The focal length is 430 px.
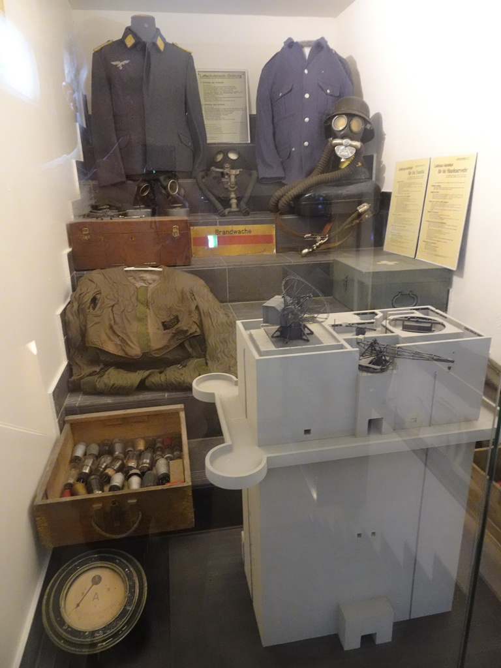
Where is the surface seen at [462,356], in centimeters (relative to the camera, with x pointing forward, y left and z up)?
(86, -42, -4)

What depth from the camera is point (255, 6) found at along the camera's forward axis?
45.0 inches

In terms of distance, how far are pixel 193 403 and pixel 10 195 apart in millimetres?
831

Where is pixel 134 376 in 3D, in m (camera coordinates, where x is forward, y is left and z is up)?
(1.52, 0.41, -0.15)

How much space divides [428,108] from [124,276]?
1.13 meters

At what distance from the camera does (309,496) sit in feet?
2.97

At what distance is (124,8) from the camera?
3.64 ft

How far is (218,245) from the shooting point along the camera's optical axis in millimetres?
1562

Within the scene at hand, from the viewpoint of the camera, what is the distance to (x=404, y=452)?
0.90 meters

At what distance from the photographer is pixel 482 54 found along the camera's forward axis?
1056mm

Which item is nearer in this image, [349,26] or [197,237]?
[349,26]

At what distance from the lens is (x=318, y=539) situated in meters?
0.94

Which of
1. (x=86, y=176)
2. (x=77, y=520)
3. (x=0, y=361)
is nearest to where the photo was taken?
(x=0, y=361)

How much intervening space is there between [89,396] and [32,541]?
51cm

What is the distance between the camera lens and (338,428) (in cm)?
86

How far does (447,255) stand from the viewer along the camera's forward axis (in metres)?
1.24

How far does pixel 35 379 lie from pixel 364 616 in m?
1.00

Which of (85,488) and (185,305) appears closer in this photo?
(85,488)

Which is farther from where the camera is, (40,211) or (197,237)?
(197,237)

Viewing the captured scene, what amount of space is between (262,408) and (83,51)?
112 cm

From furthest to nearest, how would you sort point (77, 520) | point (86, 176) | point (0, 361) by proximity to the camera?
point (86, 176)
point (77, 520)
point (0, 361)

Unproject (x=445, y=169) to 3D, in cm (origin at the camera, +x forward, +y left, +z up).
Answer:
(123, -56, 47)

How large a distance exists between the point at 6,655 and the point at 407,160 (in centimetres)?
164
